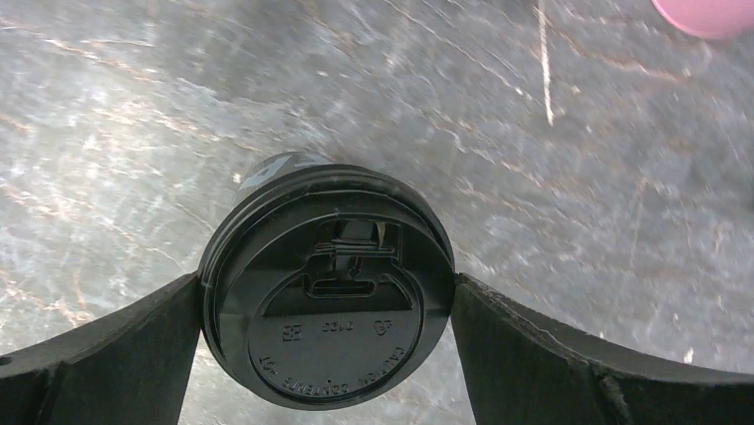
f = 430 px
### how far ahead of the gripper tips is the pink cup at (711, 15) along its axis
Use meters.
About 0.160 meters.

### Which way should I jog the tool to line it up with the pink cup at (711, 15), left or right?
Right.

